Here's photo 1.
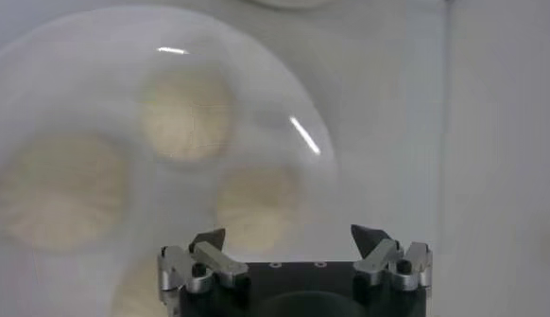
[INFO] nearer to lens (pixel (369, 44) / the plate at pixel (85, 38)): plate at pixel (85, 38)
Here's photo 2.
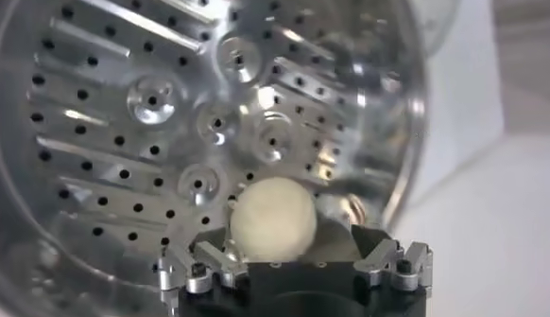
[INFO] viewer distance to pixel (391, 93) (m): 0.261
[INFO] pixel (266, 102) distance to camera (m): 0.261
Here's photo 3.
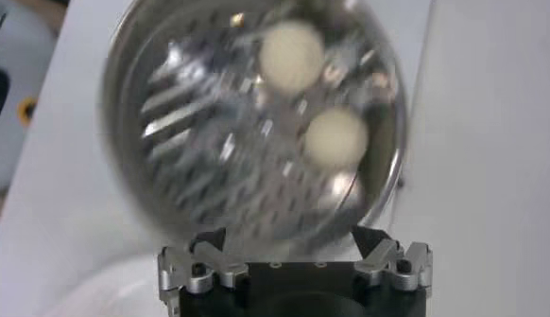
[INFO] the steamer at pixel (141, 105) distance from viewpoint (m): 0.317
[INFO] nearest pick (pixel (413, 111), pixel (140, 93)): pixel (140, 93)
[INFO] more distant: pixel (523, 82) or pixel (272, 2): pixel (523, 82)
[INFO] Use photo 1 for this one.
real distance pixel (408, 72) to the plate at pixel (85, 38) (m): 0.377
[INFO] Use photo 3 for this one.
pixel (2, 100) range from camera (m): 0.813
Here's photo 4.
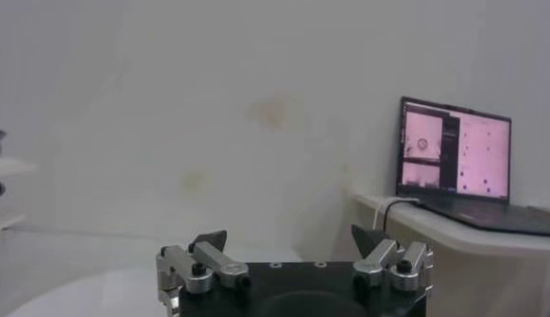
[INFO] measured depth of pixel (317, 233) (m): 0.789
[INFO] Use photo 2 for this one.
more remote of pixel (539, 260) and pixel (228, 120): pixel (539, 260)
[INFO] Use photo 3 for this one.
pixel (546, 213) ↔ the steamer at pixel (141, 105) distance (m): 0.700
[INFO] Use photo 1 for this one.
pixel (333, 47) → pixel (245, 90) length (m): 0.136
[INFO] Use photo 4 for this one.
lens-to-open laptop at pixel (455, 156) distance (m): 0.841
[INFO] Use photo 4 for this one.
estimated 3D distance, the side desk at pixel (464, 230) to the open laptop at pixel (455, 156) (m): 0.382
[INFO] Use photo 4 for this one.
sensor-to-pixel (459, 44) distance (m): 0.864
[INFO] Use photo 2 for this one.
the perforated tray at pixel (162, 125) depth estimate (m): 0.230
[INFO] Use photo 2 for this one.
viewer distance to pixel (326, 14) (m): 0.268
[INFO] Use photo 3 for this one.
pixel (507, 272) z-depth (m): 0.557
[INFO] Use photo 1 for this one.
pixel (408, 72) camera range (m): 0.423
